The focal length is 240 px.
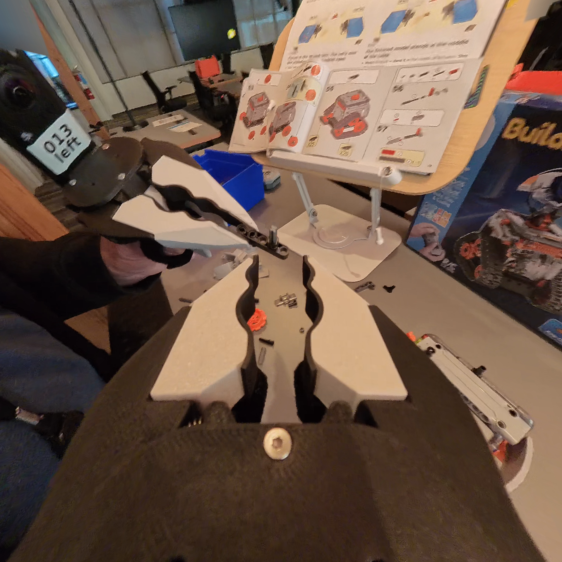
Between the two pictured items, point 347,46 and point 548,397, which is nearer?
point 548,397

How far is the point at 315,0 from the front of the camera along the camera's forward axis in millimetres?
364

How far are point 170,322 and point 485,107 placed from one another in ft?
1.248

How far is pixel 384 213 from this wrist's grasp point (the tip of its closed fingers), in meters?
0.459

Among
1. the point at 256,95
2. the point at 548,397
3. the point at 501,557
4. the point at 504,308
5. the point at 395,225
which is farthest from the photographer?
the point at 395,225

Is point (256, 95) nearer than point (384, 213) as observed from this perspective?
Yes

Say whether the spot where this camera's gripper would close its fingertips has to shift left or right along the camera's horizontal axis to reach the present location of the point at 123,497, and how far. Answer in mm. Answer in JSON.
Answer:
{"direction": "left", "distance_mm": 29}

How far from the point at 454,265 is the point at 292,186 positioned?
0.452m

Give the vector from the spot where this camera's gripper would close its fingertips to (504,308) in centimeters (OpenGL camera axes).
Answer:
(31.6, -5.4, -18.1)

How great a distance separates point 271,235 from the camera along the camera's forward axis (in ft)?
0.484

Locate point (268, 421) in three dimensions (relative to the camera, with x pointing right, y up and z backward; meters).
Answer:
(-0.015, -0.170, -0.285)

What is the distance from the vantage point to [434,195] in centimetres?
36.3

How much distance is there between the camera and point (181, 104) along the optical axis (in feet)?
13.707

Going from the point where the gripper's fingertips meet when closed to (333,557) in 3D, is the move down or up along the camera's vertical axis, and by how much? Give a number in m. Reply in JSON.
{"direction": "down", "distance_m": 0.058}

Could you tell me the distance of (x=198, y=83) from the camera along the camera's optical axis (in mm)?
3804

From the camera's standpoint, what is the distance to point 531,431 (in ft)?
0.807

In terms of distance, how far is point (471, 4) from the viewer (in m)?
0.263

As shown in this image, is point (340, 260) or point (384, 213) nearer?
point (340, 260)

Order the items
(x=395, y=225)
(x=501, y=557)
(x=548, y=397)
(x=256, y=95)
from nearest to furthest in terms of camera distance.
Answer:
(x=501, y=557), (x=548, y=397), (x=256, y=95), (x=395, y=225)

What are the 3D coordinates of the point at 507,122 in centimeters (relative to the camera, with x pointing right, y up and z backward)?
(25.0, 17.5, -26.1)

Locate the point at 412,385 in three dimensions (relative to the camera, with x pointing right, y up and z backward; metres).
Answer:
(0.036, -0.029, -0.065)

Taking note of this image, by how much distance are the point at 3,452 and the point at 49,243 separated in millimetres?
222

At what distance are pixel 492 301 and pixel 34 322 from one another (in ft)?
1.913

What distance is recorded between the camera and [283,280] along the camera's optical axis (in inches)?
17.15

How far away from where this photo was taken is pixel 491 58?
0.843ft

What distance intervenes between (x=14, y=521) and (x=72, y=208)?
0.222 metres

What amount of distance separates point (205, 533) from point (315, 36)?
532 millimetres
